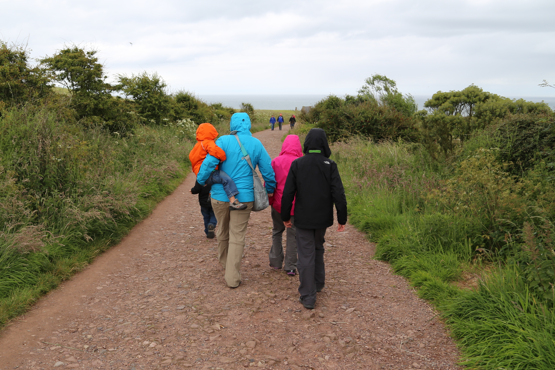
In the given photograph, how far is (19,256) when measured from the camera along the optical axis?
507cm

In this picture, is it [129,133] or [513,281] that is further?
[129,133]

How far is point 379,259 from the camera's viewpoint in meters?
6.25

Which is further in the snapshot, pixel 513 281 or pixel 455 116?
pixel 455 116

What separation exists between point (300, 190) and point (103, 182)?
4685 mm

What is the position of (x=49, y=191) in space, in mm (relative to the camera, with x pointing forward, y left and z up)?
(6779, 4032, -108)

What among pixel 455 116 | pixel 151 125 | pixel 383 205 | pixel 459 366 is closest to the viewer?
pixel 459 366

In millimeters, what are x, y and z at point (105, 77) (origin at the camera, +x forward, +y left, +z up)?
(11999, 5400, 3394)

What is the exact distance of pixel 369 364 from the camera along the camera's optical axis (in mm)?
3746

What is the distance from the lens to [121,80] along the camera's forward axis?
16.2 m

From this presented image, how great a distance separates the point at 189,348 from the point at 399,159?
8560 millimetres

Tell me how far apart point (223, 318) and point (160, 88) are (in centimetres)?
1637

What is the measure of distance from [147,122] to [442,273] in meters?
15.7

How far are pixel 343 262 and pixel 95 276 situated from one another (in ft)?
11.7

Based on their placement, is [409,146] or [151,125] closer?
[409,146]

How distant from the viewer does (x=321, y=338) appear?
4.13 meters

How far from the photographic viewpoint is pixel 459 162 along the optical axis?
9.03 metres

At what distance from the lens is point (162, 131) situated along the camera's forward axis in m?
16.9

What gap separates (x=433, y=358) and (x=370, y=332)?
62 cm

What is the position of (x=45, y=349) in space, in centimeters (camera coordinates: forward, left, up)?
(375, 223, -157)

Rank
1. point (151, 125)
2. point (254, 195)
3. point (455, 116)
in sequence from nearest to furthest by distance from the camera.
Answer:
point (254, 195) → point (455, 116) → point (151, 125)

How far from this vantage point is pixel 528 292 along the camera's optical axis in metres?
4.00

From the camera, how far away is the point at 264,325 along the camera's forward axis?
170 inches
